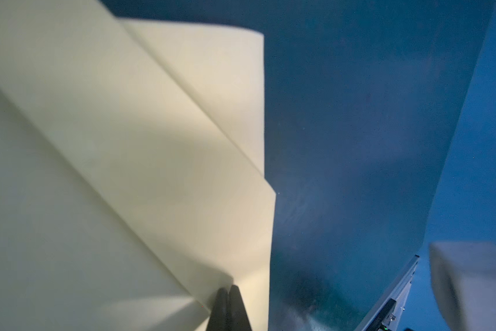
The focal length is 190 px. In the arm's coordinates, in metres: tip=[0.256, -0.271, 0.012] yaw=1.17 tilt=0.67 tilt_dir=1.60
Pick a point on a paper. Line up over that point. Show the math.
Paper: at (104, 101)
Spot straight below the gripper: (226, 286)
Gap right in the picture ~ -0.043 m
Gap up in the picture ~ 0.075 m
Picture right, in the arm's axes = (cos(yaw), sin(yaw)) = (cos(1.17), sin(1.17)) = (0.390, 0.921)
Picture up, in the arm's axes = (-sin(yaw), cos(yaw)) = (-0.921, 0.390)
Move = gap right * picture right + gap up * picture up = -0.043 * (0.390, 0.921) + 0.075 * (-0.921, 0.390) = (-0.086, -0.010) m
Goal = tip + move = (0.256, -0.271) + (-0.086, -0.010) = (0.170, -0.281) m
Distance to move = sqrt((-0.086)**2 + (-0.010)**2) = 0.087 m
Lined up before moving (within 0.02 m)? 0.087 >= 0.02, so no
